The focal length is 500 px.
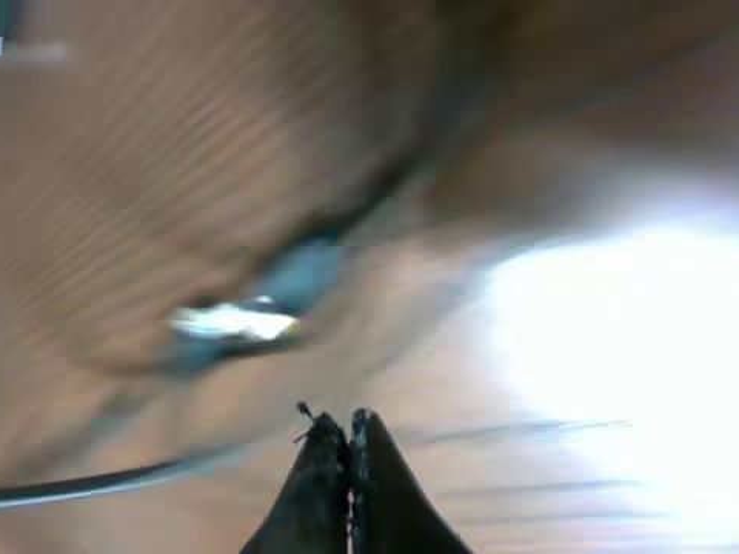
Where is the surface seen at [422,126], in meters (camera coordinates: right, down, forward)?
(0.012, -0.034, 0.113)

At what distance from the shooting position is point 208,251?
0.158m

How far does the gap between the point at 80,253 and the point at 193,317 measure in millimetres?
56

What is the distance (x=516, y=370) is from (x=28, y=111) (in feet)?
0.587

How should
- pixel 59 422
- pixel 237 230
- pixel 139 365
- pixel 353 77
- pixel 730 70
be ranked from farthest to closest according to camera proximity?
pixel 59 422 > pixel 139 365 > pixel 237 230 > pixel 353 77 > pixel 730 70

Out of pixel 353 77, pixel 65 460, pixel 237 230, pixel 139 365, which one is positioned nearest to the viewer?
pixel 353 77

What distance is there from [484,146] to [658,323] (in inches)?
2.12

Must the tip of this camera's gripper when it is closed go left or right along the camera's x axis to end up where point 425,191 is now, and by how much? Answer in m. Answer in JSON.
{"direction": "right", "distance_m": 0.020}

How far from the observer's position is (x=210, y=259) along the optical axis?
16.0 cm

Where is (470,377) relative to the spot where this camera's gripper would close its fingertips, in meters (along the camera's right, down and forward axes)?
(0.035, -0.007, 0.044)

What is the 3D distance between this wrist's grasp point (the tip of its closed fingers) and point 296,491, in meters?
0.030

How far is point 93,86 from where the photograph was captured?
0.481ft

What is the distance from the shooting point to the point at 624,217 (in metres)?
0.105

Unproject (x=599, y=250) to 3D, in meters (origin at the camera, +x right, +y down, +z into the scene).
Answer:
(0.049, -0.006, 0.110)

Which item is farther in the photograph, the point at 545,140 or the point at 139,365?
the point at 139,365

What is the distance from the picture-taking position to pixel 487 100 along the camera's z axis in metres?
0.105

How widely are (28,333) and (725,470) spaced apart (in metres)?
0.279

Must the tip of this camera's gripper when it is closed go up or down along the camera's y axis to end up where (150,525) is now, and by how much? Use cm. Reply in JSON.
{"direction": "down", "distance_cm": 10.9}

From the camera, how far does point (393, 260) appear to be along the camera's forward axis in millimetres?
132

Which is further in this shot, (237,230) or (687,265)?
(237,230)

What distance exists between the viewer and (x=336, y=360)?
15.7 centimetres

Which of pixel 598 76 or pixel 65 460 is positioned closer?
pixel 598 76

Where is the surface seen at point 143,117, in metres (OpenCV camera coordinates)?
(-0.067, -0.048, 0.144)

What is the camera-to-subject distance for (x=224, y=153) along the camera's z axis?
5.43 inches

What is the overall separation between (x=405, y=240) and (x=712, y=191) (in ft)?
0.207

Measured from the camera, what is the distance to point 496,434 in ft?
0.474

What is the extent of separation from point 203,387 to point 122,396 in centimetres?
6.1
